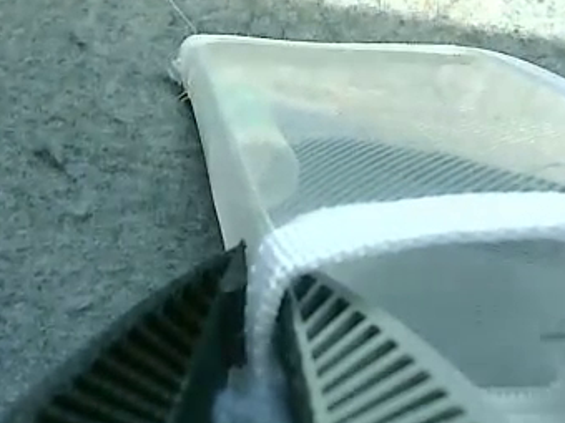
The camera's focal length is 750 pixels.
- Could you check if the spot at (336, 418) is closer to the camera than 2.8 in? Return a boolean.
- false
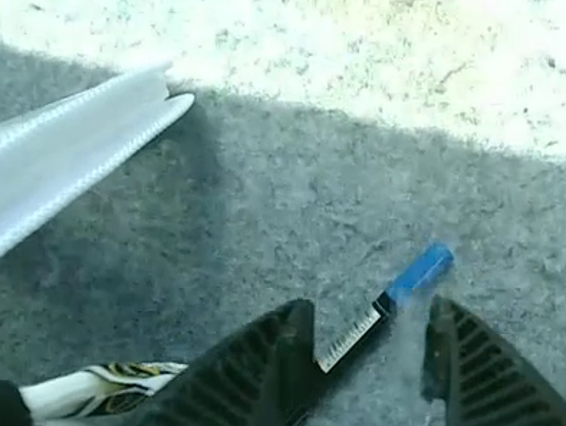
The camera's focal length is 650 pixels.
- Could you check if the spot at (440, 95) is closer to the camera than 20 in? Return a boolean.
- true
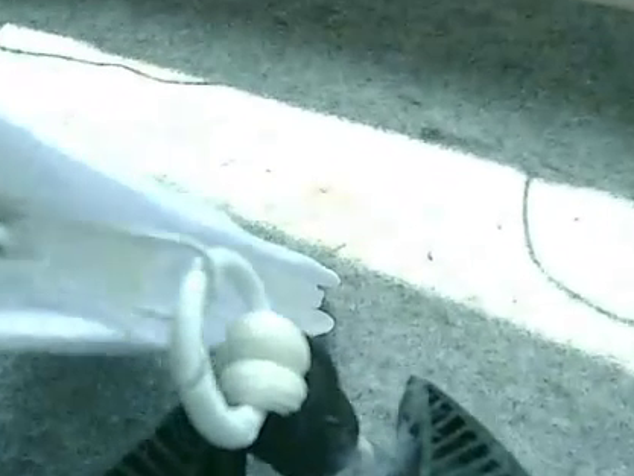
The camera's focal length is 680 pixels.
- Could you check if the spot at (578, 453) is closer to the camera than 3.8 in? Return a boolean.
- false
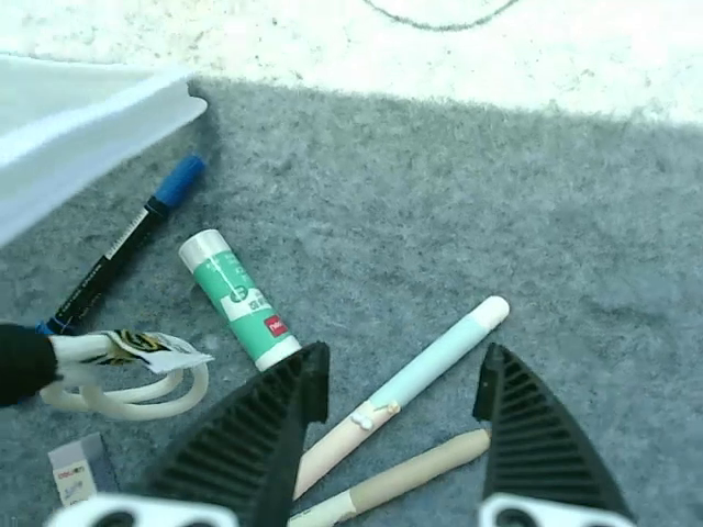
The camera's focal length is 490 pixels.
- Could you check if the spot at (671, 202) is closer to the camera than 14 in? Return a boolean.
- true
